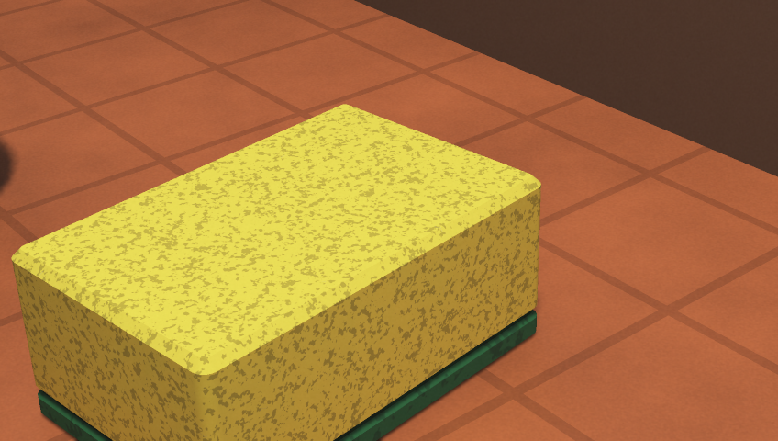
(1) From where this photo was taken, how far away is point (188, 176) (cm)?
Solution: 28.8 centimetres
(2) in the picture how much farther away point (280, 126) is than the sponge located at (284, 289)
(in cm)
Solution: 15.8 centimetres
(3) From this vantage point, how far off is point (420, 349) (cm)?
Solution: 27.0 centimetres
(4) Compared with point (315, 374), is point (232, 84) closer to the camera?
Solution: no
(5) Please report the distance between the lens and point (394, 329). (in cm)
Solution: 26.1 centimetres
